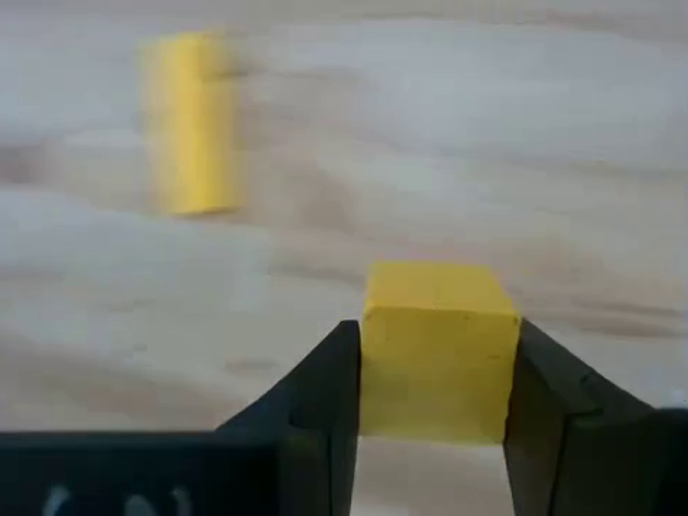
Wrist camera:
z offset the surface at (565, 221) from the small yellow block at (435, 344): 12 cm
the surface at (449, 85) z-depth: 22 cm
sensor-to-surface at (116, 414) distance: 30 cm
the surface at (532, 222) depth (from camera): 20 cm
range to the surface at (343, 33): 23 cm
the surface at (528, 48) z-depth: 20 cm
